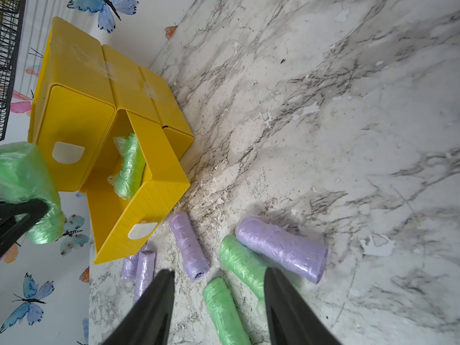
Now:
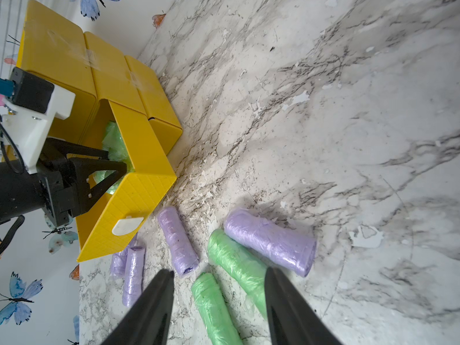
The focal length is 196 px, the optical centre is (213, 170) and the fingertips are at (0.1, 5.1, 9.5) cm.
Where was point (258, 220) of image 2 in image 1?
[269, 227]
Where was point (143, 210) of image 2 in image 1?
[157, 216]
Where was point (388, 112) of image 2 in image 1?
[398, 124]
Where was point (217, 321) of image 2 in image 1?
[228, 326]
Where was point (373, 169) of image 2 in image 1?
[384, 179]
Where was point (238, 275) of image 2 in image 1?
[250, 281]
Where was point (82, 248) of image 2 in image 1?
[99, 251]
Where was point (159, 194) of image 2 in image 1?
[173, 200]
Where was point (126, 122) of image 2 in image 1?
[142, 131]
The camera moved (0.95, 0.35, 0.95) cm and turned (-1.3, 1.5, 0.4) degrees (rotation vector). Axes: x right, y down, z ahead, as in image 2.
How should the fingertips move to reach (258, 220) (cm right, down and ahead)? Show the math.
Same point in image 1: (269, 227)
Lens distortion: small
Without the rotation = (269, 227) rotated by (1.3, -1.5, -0.4) degrees = (264, 221)
Disparity in x = 264 - 258 = 6 px, too small to triangulate
Estimated depth ≈ 22.8 cm
Right of the camera ≈ 5.2 cm
Down from the camera ≈ 5.5 cm
Offset = (right, down, depth) - fingertips = (5.2, 5.5, 22.8) - (0.1, 5.1, 9.5) = (5.1, 0.4, 13.3) cm
If I closed now, would that point be between the fingertips? no
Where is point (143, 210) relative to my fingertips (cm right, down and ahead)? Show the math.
Same point in image 1: (157, 216)
Lens distortion: small
Without the rotation = (157, 216) rotated by (1.3, -1.5, -0.4) degrees = (152, 212)
Disparity in x = 152 - 143 = 9 px, too small to triangulate
Estimated depth ≈ 27.6 cm
Right of the camera ≈ -9.9 cm
Down from the camera ≈ 5.4 cm
Offset = (right, down, depth) - fingertips = (-9.9, 5.4, 27.6) - (0.1, 5.1, 9.5) = (-10.0, 0.3, 18.1) cm
If I closed now, would that point be between the fingertips? no
